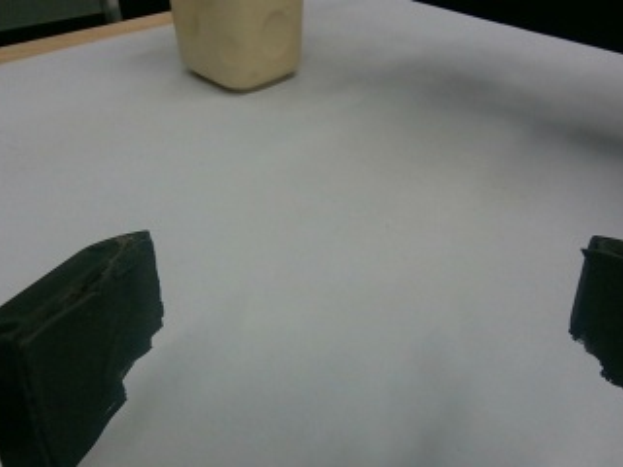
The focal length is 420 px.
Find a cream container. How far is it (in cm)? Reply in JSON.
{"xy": [238, 43], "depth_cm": 30.6}
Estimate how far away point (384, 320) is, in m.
0.18
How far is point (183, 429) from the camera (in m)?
0.14
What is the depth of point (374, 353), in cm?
17.1
